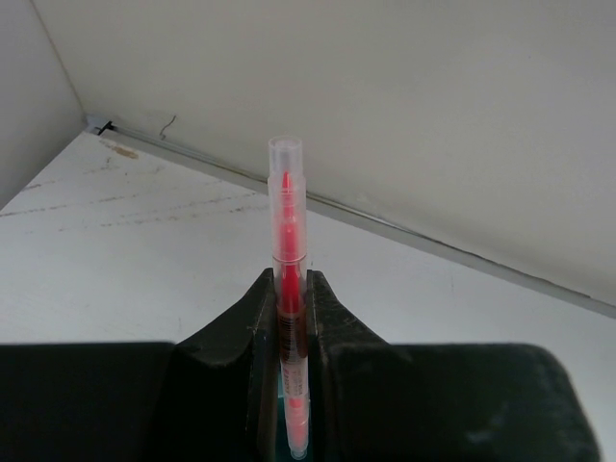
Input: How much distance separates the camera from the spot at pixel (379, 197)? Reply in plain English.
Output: The spot at pixel (379, 197) has a depth from the camera of 41.4 cm.
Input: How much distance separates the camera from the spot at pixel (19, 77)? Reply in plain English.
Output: The spot at pixel (19, 77) has a depth from the camera of 36.4 cm.
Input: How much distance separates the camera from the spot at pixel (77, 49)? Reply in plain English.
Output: The spot at pixel (77, 49) has a depth from the camera of 38.0 cm.
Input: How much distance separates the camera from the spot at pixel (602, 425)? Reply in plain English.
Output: The spot at pixel (602, 425) has a depth from the camera of 33.5 cm.
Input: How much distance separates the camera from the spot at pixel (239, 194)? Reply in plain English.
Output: The spot at pixel (239, 194) has a depth from the camera of 40.6 cm.
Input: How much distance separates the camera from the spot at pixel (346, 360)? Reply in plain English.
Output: The spot at pixel (346, 360) has a depth from the camera of 3.3 cm.
